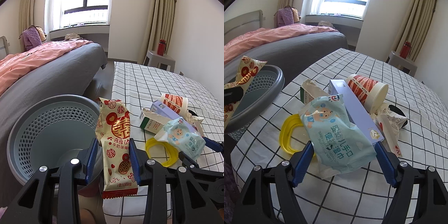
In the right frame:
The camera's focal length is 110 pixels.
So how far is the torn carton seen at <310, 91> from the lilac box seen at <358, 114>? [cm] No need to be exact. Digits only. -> 9
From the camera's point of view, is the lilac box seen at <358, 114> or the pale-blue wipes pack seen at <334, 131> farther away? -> lilac box
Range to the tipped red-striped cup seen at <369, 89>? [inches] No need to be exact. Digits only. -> 7
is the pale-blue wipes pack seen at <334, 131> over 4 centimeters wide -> yes
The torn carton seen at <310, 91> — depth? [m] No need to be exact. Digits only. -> 0.16
